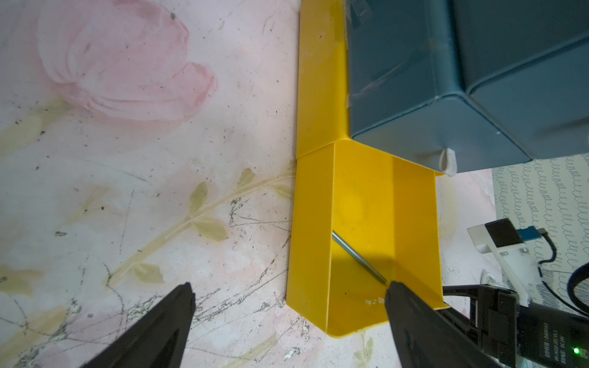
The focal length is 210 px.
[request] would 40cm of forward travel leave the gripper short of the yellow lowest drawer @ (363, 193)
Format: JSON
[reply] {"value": false}
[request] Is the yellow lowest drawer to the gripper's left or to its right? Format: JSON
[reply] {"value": "right"}
